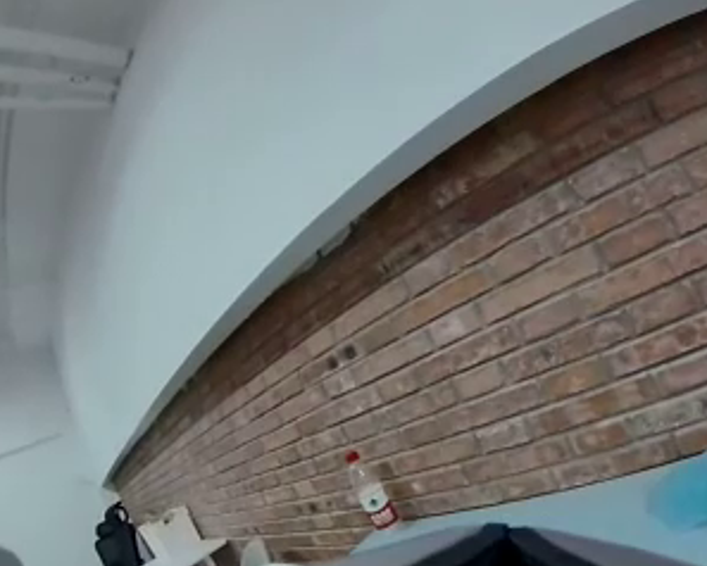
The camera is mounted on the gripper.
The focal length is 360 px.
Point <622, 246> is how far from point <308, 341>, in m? Approximately 0.757 m.
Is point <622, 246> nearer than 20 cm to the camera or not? No.
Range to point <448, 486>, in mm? Approximately 695 mm.
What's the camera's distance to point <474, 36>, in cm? Approximately 47.8 cm.
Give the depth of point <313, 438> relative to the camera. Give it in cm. Approximately 99.0 cm.
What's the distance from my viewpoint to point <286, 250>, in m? Approximately 0.779 m.
